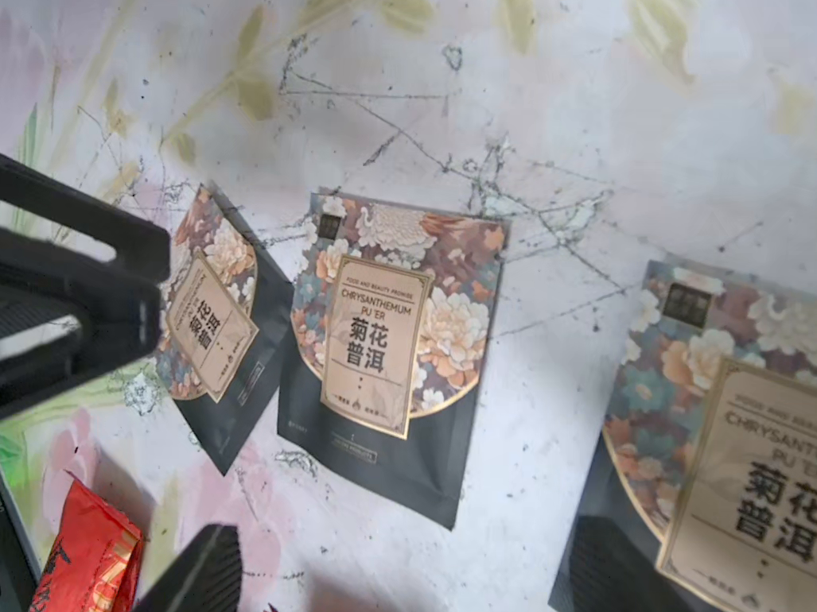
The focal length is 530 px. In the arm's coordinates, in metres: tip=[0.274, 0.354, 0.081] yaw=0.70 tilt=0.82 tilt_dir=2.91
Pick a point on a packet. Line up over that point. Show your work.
Packet: pixel (383, 362)
Where the gripper would land: (531, 473)
Gap right in the image ~ -0.049 m
Gap up in the image ~ 0.027 m
Image right, in the arm's axes = (cos(yaw), sin(yaw)) = (cos(0.70), sin(0.70)) = (0.765, 0.644)
Image up, in the arm's axes = (-sin(yaw), cos(yaw)) = (-0.644, 0.765)
Move = gap right * image right + gap up * image up = -0.049 * (0.765, 0.644) + 0.027 * (-0.644, 0.765) = (-0.055, -0.011) m
Target = tip + move = (0.274, 0.354) + (-0.055, -0.011) = (0.219, 0.343) m
Length of the move = sqrt((-0.055)**2 + (-0.011)**2) = 0.056 m
Lined up before moving (within 0.02 m)? 0.056 >= 0.02, so no
